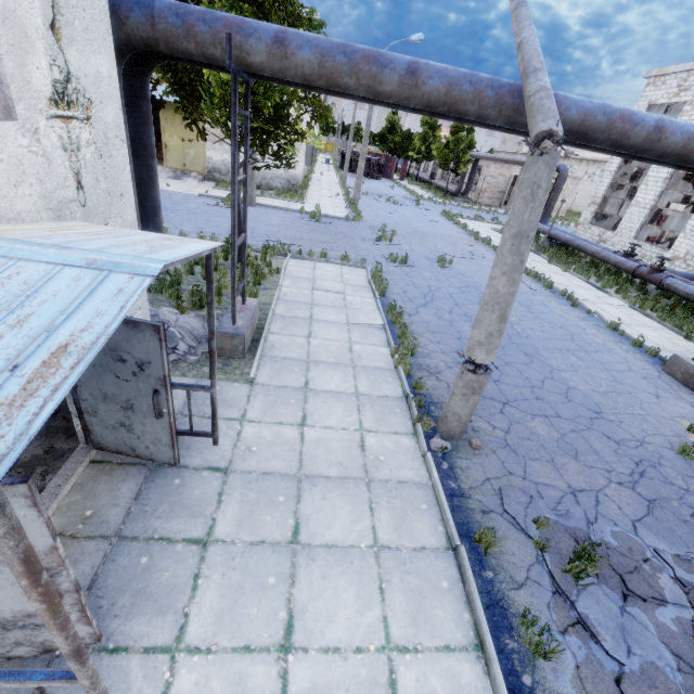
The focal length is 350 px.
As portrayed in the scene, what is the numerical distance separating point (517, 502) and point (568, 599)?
124 cm

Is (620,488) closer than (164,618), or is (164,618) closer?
(164,618)

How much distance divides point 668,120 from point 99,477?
9.90m

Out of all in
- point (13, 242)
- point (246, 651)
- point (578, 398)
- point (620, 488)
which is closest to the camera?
point (13, 242)

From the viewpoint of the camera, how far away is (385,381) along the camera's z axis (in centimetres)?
739

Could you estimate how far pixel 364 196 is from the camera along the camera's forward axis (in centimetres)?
3178

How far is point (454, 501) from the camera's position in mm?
5074

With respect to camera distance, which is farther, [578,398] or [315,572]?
[578,398]

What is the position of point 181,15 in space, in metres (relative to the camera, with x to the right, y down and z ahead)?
(-2.16, -4.32, 4.52)

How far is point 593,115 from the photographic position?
5348 millimetres

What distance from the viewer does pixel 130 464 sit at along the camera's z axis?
470cm

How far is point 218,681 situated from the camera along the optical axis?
305 cm

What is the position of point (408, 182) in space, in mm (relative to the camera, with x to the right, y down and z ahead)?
(9347, -25063, 52938)

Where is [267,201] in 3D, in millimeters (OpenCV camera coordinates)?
(-5107, -9345, 22234)

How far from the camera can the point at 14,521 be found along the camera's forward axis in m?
1.38

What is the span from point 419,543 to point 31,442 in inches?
207

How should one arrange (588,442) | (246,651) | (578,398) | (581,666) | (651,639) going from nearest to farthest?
(246,651)
(581,666)
(651,639)
(588,442)
(578,398)

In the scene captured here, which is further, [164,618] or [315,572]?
[315,572]

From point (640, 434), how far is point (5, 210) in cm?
1049

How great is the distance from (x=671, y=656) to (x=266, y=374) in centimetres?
666

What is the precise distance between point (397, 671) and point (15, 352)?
13.3 ft

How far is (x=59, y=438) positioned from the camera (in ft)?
15.6

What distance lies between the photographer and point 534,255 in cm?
2181
